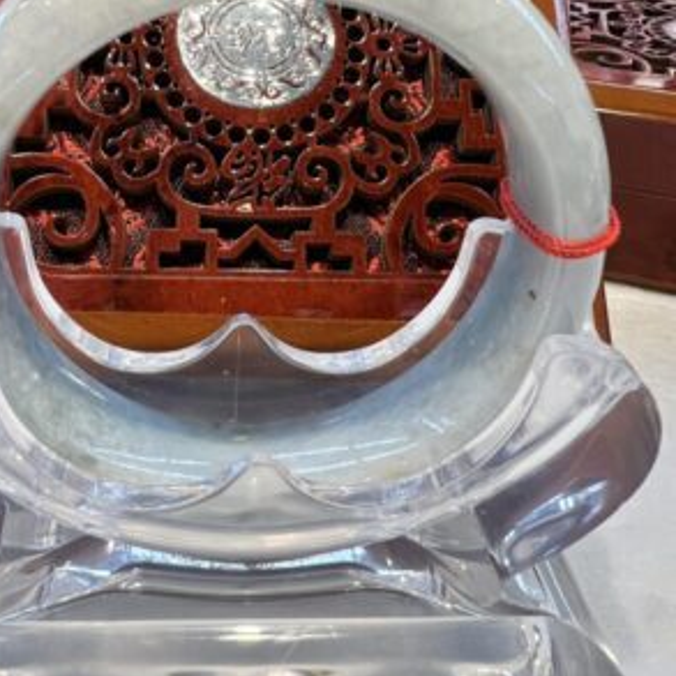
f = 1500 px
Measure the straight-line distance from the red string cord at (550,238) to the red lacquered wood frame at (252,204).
2.7 inches.

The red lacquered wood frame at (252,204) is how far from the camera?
9.2 inches.

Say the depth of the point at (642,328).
10.3 inches.

